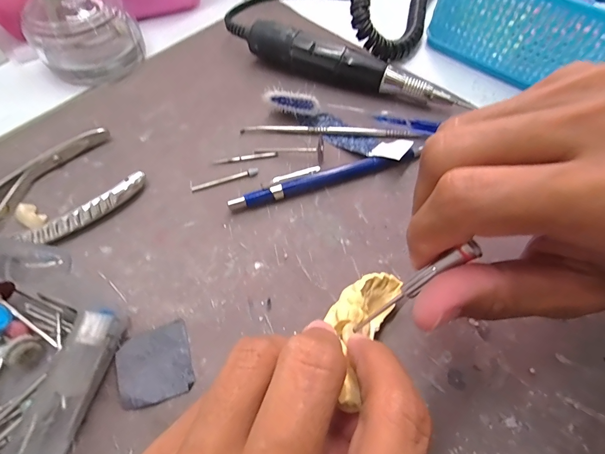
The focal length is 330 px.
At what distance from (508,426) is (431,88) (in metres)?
0.205

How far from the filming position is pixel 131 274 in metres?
0.178

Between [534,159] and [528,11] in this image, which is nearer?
[534,159]

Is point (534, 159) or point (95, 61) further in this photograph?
point (95, 61)

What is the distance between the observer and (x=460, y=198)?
92 mm

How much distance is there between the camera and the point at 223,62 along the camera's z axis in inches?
10.61

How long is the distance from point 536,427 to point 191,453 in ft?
0.486

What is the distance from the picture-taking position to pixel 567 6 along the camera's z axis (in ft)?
0.674

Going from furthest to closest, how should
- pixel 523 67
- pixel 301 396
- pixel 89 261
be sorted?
pixel 523 67 → pixel 89 261 → pixel 301 396

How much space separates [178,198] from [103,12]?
0.525 ft

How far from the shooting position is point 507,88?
0.852 ft

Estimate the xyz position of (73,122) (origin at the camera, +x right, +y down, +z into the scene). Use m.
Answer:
(-0.162, -0.074, 0.234)

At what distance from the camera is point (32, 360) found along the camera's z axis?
149mm

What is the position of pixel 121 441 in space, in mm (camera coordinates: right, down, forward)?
(-77, 91, 141)

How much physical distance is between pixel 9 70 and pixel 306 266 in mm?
295

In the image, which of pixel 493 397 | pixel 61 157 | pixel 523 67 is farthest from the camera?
pixel 523 67

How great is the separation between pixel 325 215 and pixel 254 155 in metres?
0.064

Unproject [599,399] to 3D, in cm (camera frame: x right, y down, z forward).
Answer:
(13.5, 7.9, 15.1)

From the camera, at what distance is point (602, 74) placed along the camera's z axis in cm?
10.0

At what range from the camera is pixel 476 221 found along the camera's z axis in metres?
0.091

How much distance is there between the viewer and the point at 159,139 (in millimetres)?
227

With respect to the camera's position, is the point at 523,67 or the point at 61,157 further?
the point at 523,67

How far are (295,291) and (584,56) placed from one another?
246mm
